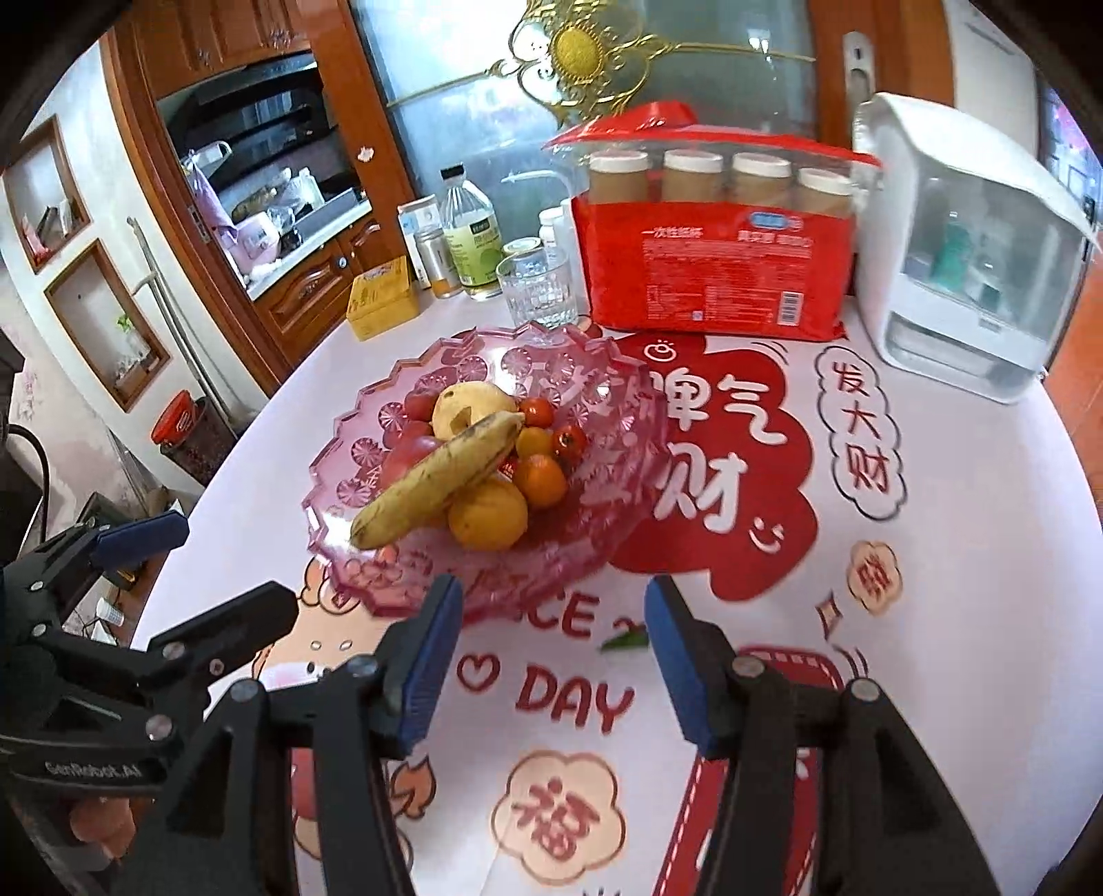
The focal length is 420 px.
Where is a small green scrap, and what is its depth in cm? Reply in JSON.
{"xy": [624, 642], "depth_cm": 25.2}
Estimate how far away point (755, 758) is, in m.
0.051
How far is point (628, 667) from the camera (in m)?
0.242
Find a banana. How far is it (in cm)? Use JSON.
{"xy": [435, 480], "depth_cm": 24.8}
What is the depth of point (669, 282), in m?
0.375
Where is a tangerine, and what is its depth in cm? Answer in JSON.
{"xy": [540, 480], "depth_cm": 29.6}
